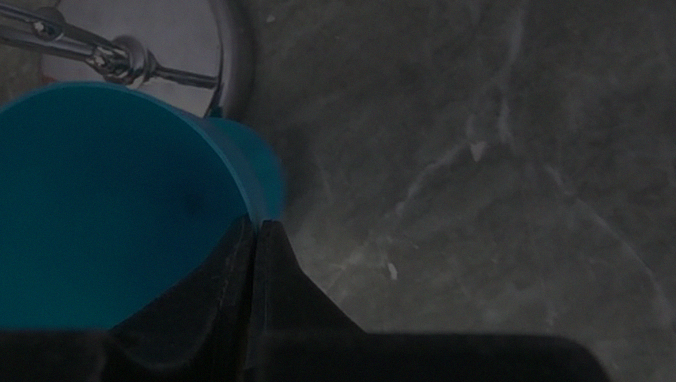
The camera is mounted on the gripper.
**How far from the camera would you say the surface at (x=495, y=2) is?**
Roughly 11.4 inches from the viewpoint.

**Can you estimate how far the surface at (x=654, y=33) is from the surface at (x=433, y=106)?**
Best guess: 4.0 inches.

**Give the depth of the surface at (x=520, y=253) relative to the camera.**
It's roughly 11.5 inches from the lens.

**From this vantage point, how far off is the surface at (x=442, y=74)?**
11.8 inches from the camera.

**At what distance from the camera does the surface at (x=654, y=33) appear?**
Around 10.7 inches.

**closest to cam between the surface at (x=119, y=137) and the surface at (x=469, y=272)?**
That's the surface at (x=119, y=137).

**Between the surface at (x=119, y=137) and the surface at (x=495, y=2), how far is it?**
Roughly 7.7 inches in a straight line.

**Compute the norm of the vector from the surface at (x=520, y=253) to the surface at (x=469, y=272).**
1.0 inches or so.

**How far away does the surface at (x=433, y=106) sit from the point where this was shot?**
Around 11.9 inches.

